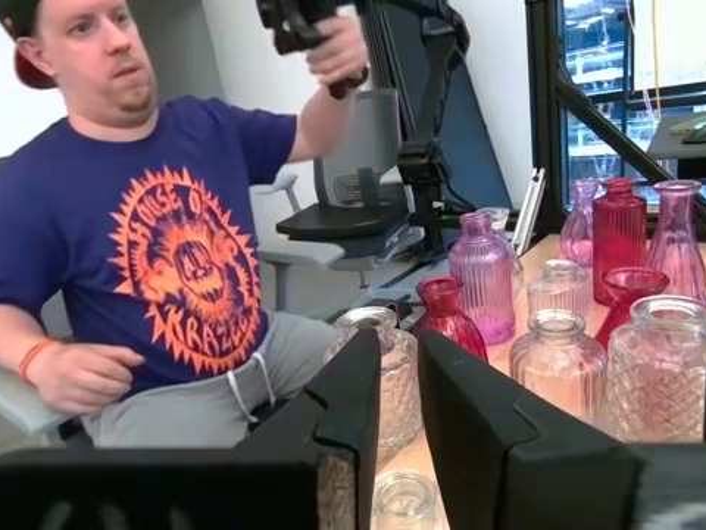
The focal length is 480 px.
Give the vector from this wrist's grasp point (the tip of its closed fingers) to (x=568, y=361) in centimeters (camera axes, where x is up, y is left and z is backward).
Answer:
(-4.0, -12.1, -18.2)

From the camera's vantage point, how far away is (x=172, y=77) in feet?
11.525

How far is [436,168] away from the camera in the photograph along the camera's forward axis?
89.1 centimetres

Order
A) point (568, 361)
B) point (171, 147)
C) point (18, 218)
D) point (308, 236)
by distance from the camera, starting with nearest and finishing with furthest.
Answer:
point (568, 361)
point (18, 218)
point (171, 147)
point (308, 236)

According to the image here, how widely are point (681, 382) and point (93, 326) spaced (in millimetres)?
677

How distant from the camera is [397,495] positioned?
304 mm

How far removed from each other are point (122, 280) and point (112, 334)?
8.1cm

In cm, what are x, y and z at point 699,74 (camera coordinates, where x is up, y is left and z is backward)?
(110.0, -199.8, -270.9)

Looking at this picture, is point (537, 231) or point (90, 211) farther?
point (537, 231)

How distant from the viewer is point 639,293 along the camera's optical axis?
328 millimetres

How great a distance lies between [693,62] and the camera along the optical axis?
270.1 centimetres

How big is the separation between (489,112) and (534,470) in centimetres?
369.7

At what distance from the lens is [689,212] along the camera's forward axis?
43.8 cm

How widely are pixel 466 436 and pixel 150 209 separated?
2.182ft

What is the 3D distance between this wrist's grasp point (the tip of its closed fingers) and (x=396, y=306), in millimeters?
398

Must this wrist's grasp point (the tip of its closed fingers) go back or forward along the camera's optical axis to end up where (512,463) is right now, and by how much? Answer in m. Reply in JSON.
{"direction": "back", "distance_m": 0.052}

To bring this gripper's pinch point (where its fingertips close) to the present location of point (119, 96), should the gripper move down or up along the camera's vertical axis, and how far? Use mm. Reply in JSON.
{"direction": "up", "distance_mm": 237}

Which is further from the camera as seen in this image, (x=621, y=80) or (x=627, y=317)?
(x=621, y=80)

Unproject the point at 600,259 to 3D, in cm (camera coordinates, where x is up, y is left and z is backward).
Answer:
(0.6, -27.4, -52.2)

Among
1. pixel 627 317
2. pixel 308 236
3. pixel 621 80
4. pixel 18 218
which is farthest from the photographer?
pixel 621 80

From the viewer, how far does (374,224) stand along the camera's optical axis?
6.569 feet

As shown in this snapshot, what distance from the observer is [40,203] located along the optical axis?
604mm

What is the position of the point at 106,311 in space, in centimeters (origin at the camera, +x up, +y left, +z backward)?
(-6.3, 33.7, -65.3)

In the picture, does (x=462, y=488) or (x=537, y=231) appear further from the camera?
(x=537, y=231)

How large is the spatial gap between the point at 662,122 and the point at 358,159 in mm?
1343

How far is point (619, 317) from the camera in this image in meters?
0.348

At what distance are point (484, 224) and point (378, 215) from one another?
1.634 meters
